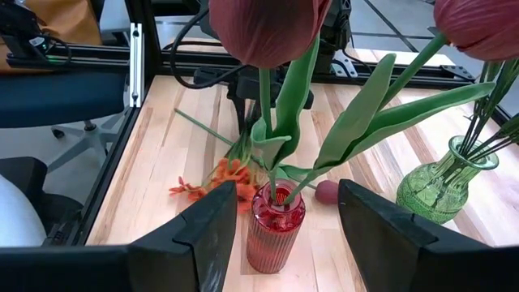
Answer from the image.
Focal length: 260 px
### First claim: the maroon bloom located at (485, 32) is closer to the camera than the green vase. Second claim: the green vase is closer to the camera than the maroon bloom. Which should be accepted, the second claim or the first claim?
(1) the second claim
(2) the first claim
2

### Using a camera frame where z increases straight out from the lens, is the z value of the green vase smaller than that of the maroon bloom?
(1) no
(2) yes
1

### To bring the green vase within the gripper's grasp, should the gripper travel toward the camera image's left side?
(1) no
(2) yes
1

